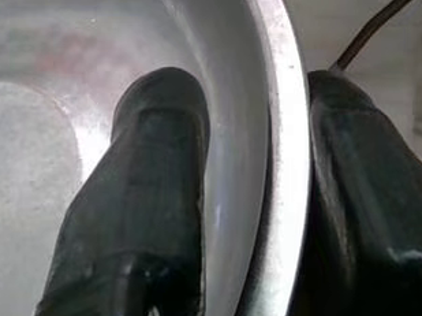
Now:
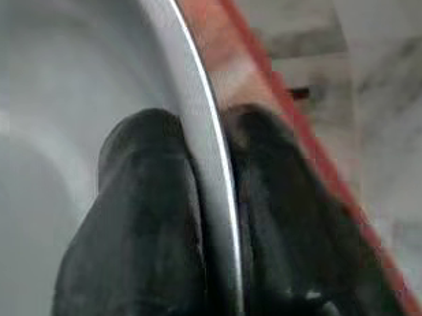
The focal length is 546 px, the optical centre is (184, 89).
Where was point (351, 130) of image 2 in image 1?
hidden
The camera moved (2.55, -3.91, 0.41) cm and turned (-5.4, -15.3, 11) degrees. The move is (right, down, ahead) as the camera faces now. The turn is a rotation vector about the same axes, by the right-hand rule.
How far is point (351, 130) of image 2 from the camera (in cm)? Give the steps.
Same point in image 1: hidden, so can't triangulate
Depth by eye: about 94.1 cm
